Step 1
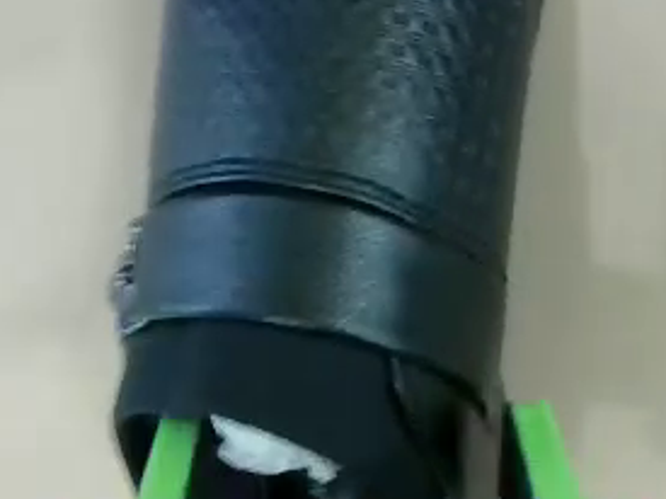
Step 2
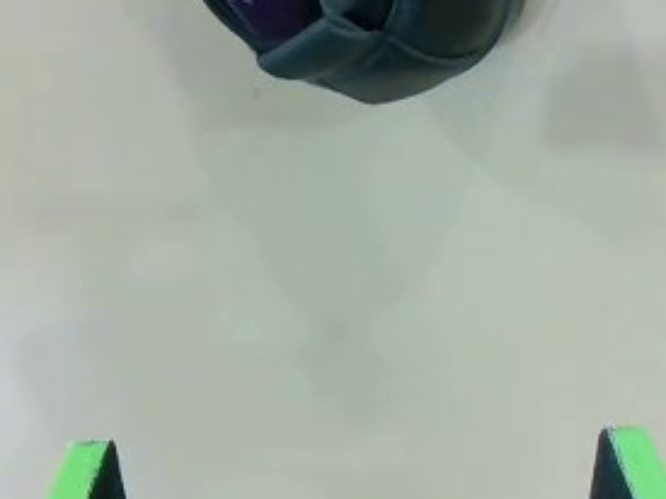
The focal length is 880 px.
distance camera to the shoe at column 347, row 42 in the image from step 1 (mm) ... 143
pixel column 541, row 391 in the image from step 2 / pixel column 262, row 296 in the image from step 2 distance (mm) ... 120
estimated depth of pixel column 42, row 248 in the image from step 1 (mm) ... 276
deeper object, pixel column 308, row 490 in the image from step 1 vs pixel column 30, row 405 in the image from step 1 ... pixel column 30, row 405 in the image from step 1
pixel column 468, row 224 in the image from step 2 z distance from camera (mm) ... 306
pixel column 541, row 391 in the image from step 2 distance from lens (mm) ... 315
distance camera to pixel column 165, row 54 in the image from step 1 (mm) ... 163
